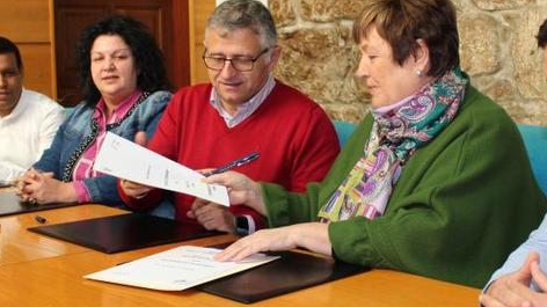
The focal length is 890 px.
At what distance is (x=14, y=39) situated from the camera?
4.82m

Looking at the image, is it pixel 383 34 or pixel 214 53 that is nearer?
pixel 383 34

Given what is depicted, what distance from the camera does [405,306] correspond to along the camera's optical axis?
141cm

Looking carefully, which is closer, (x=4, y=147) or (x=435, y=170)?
(x=435, y=170)

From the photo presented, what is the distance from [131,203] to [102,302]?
3.84 feet

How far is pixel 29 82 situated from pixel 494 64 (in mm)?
2646

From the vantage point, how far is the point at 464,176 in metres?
1.79

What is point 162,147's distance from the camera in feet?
8.90

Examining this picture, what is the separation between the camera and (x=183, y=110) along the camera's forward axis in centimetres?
270

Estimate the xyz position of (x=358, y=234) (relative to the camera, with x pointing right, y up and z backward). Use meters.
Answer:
(0.16, -0.15, -1.70)

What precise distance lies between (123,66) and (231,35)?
0.62m

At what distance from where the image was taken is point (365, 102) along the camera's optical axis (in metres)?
3.97

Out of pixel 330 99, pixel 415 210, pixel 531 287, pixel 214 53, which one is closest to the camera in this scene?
pixel 531 287

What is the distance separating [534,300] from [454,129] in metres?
0.78

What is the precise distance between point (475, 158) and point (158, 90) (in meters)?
1.45

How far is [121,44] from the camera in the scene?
2.94 m

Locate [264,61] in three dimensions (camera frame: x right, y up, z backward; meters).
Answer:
(-0.02, 0.25, -2.48)

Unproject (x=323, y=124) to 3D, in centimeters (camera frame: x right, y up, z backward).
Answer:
(14, 8, -250)

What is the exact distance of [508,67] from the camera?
3331 millimetres

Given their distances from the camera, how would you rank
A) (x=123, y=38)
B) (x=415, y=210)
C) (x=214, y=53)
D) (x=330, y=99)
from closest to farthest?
(x=415, y=210), (x=214, y=53), (x=123, y=38), (x=330, y=99)

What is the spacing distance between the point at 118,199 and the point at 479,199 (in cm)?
121

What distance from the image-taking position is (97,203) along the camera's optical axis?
8.38ft

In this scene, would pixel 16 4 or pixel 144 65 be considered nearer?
pixel 144 65
